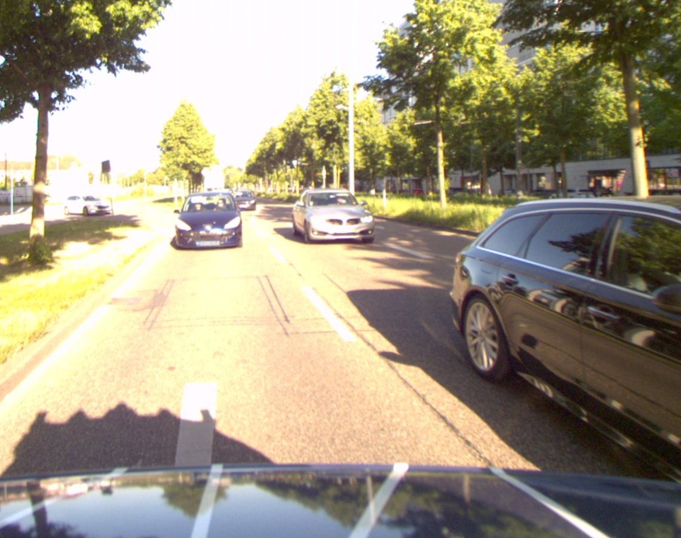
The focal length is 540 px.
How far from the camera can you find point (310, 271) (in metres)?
10.7

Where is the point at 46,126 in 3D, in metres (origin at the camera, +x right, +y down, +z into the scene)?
(-6.07, -2.88, 9.97)

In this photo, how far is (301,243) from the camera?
15454 millimetres

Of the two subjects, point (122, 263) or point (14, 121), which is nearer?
point (122, 263)

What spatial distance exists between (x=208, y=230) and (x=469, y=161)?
223 ft

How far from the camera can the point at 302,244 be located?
15.4m

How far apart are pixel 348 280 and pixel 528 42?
7487 millimetres

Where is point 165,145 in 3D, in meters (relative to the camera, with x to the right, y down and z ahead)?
(-16.13, -11.15, 46.86)

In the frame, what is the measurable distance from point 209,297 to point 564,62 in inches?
1230

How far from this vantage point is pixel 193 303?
7.92 meters

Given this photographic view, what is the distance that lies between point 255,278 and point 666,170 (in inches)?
2475

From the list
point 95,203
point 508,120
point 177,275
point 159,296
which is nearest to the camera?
point 159,296

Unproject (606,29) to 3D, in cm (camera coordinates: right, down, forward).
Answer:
(553, -520, 1267)

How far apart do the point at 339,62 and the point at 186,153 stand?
16.6m

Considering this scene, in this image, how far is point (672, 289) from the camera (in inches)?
142

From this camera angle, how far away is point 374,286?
9.30 meters

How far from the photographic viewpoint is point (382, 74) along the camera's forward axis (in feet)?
73.6

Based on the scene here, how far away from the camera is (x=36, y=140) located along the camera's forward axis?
32.0ft

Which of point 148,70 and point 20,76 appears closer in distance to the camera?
point 20,76

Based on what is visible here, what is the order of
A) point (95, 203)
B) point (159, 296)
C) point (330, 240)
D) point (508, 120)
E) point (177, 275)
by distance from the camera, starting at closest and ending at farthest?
point (159, 296) → point (177, 275) → point (330, 240) → point (95, 203) → point (508, 120)

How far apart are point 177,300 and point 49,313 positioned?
2097 millimetres

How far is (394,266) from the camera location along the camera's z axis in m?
11.5

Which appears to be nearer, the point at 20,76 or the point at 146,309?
the point at 146,309
